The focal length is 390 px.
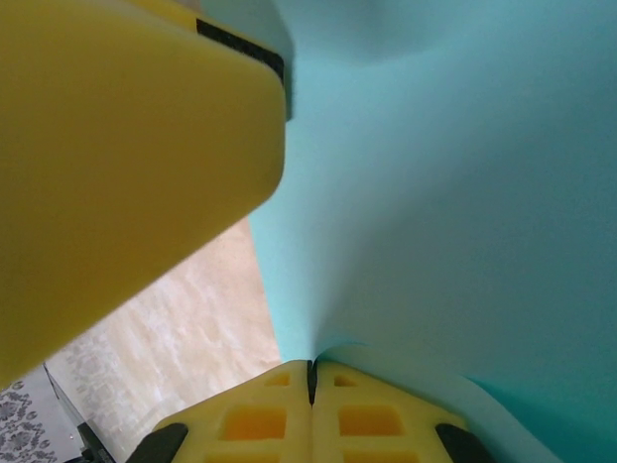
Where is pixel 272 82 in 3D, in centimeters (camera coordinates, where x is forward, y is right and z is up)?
(4.3, -0.4, 1.6)

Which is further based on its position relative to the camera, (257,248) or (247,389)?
(257,248)

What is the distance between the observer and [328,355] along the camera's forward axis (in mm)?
89

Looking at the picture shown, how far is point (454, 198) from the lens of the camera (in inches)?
2.20

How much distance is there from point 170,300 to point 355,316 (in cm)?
9.5

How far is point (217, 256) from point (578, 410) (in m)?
0.088

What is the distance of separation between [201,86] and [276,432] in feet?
0.203

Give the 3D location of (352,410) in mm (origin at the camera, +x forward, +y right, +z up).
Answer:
(70, 8, -32)

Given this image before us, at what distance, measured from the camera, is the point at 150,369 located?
0.201 meters

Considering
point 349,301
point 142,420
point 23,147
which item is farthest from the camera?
point 142,420

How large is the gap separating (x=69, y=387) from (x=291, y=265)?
1.778 ft

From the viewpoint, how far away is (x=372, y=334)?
0.250 feet

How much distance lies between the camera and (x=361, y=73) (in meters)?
0.061

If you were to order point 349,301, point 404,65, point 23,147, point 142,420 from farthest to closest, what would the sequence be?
point 142,420 → point 349,301 → point 404,65 → point 23,147

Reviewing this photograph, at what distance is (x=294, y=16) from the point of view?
0.067 metres

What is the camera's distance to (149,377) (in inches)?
8.15

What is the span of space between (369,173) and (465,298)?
0.025 m

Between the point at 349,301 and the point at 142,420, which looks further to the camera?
the point at 142,420

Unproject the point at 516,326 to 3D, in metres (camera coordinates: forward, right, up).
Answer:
(0.056, 0.030, -0.014)

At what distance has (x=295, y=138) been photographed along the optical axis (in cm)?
7.6

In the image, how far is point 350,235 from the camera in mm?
72

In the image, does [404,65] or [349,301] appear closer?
[404,65]
